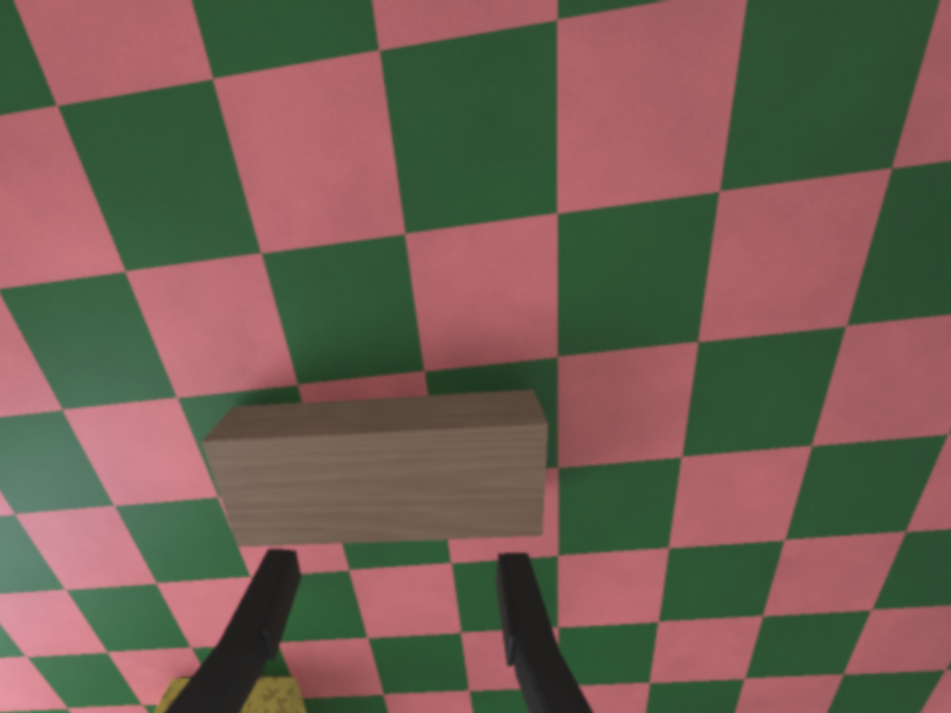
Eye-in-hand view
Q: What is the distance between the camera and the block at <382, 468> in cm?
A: approximately 14.3 cm
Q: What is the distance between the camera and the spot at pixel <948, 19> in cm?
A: approximately 10.8 cm
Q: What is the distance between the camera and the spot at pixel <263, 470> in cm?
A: approximately 14.5 cm
